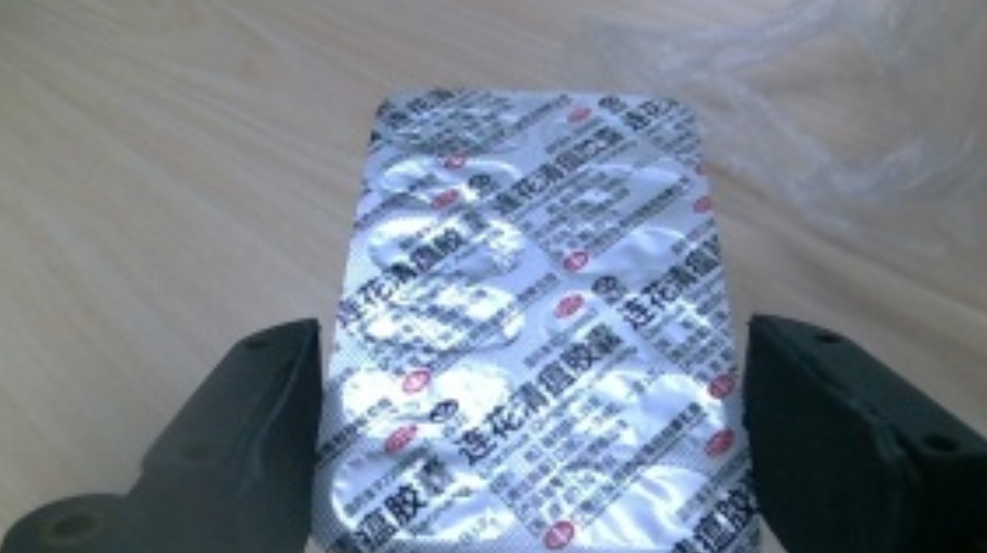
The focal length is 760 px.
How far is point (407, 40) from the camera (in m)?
0.290
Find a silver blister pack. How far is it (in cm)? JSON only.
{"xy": [533, 442], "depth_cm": 9.0}
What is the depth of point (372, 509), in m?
0.087
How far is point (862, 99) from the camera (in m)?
0.236
